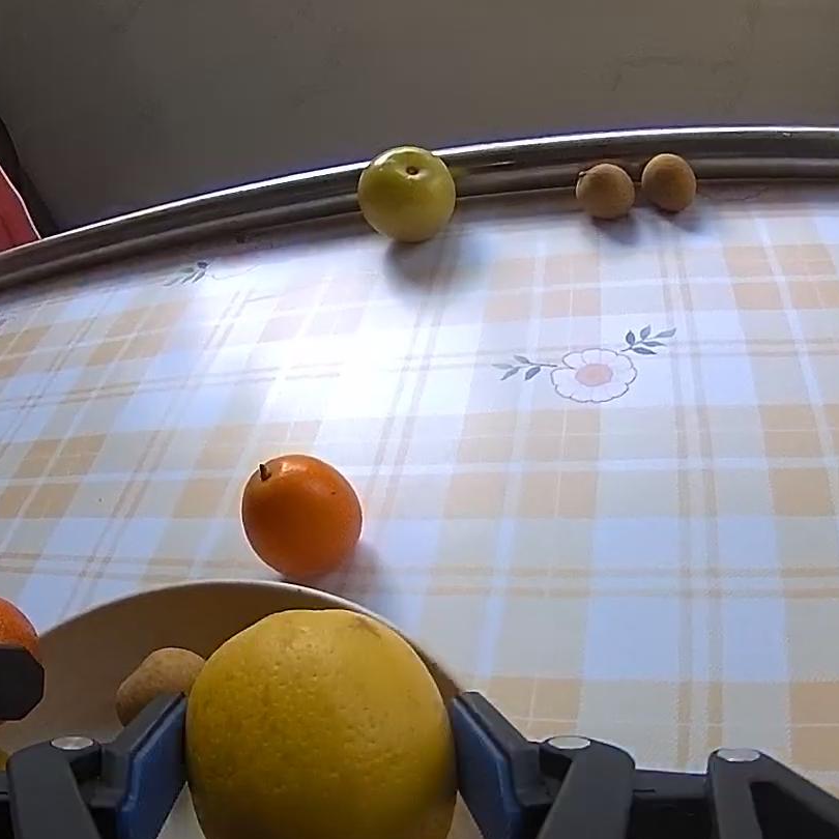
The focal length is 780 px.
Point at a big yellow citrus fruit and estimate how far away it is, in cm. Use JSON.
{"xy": [321, 762], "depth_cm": 10.9}
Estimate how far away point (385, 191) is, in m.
0.339
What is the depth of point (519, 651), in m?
0.204
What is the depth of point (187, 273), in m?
0.424
